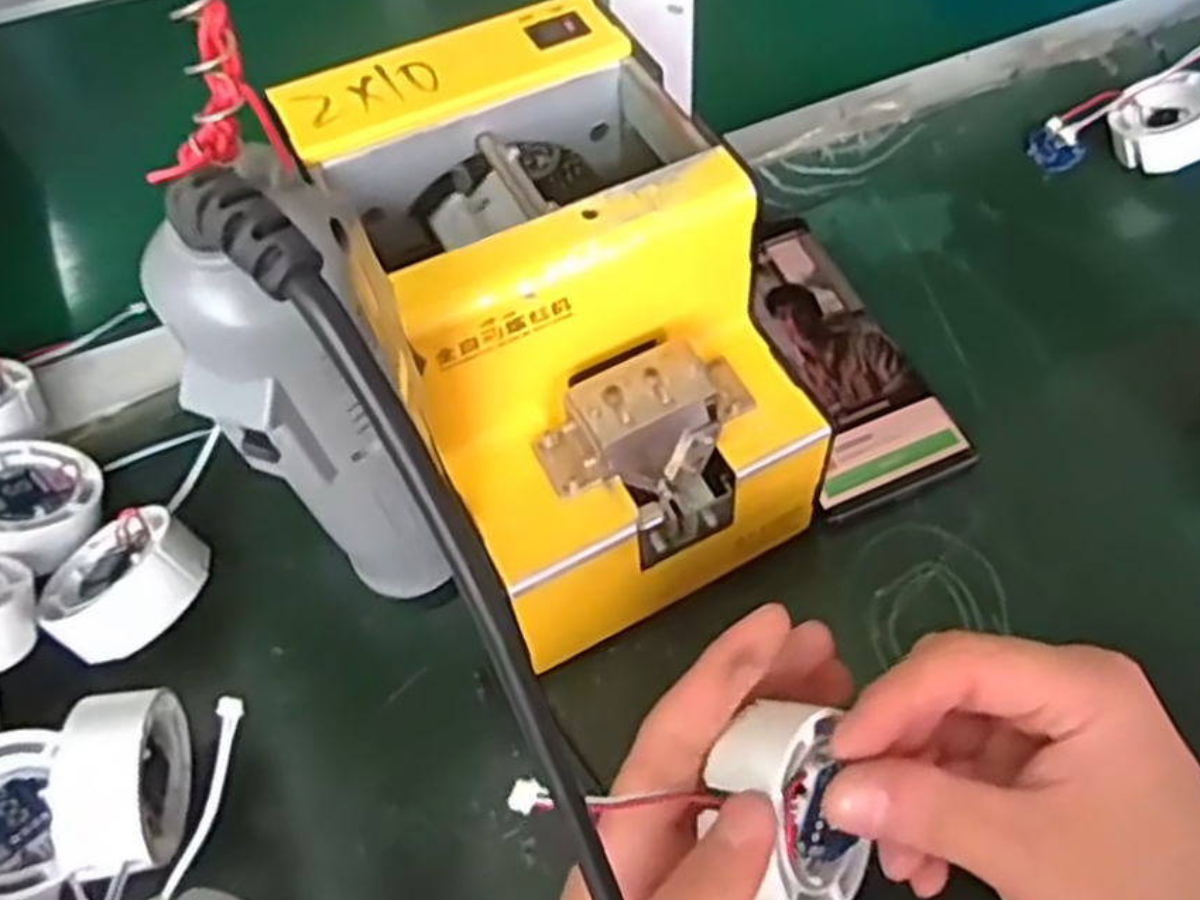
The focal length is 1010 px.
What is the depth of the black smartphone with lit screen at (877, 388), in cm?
45.8
